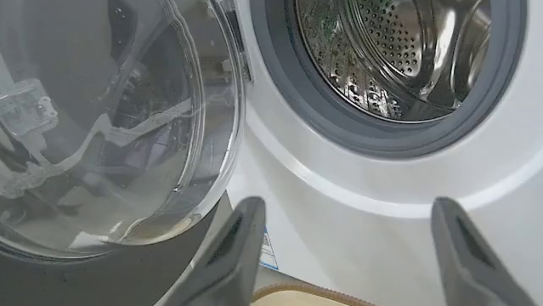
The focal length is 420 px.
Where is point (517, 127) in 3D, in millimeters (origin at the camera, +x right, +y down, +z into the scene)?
(253, -28, 401)

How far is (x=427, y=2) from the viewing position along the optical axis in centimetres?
77.0

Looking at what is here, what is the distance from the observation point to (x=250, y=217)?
10.1cm

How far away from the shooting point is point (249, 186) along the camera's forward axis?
2.363 ft

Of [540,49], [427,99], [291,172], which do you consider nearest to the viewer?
[540,49]

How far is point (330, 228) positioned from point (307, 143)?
138mm

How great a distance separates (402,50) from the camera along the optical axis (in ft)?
2.765

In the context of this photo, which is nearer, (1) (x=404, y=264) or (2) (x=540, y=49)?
(2) (x=540, y=49)

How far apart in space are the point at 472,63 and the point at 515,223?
1.365 ft

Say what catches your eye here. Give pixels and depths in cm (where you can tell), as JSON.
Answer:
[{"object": "steel drum", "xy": [389, 10], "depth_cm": 82.2}, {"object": "glass bowl", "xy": [51, 79]}]

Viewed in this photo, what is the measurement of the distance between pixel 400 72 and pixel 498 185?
0.479 m

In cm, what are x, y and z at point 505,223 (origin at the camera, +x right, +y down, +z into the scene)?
(26.3, 7.9, 43.4)

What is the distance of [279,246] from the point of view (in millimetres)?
746

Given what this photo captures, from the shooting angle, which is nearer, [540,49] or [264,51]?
[540,49]

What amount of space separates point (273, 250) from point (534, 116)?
1.658ft

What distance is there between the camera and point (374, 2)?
83.0 cm

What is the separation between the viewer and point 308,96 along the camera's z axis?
593 millimetres

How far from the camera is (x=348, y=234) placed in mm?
615
